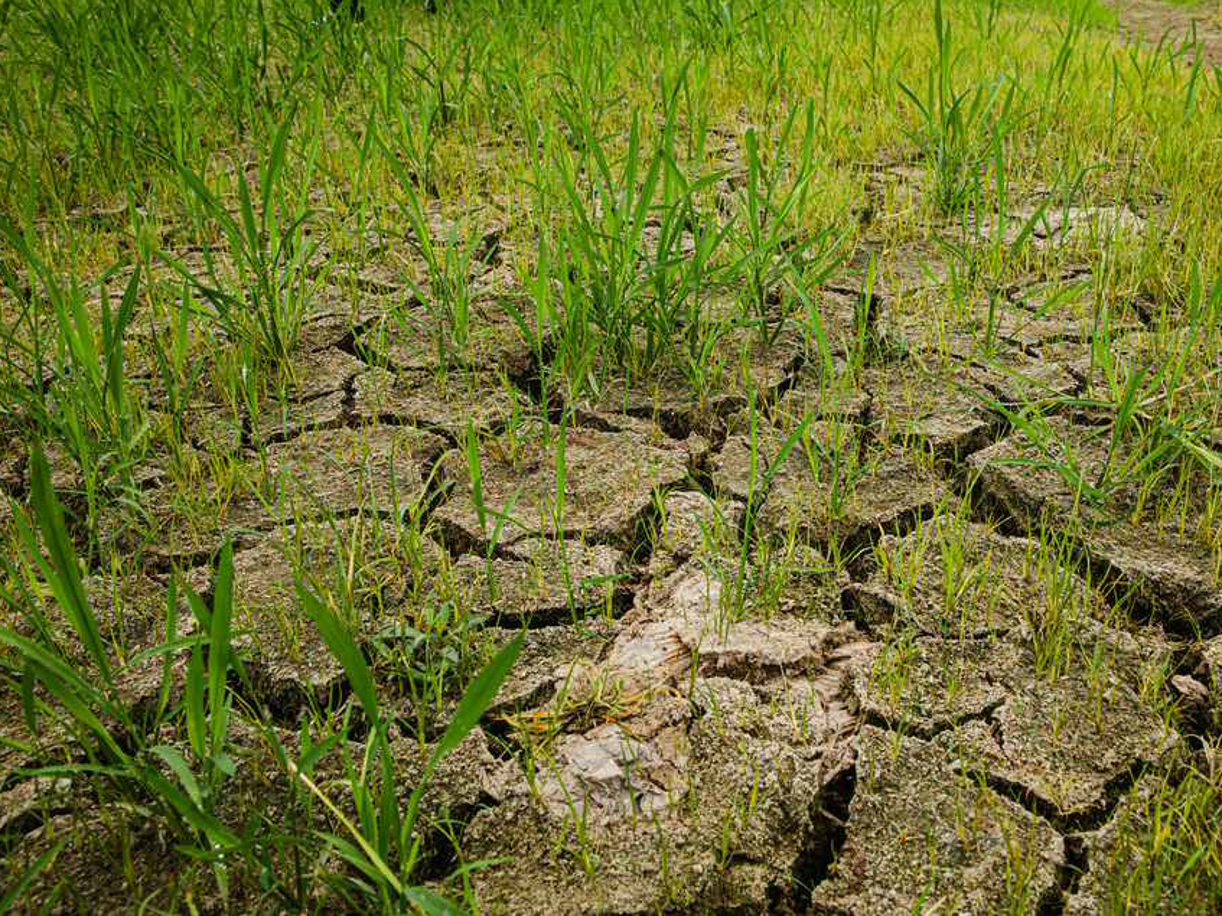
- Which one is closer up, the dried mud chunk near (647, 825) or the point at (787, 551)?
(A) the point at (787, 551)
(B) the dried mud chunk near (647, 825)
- B
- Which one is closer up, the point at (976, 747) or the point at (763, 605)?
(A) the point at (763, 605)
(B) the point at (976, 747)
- B
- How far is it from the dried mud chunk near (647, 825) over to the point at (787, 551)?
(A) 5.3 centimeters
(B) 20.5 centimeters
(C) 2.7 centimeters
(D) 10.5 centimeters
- B
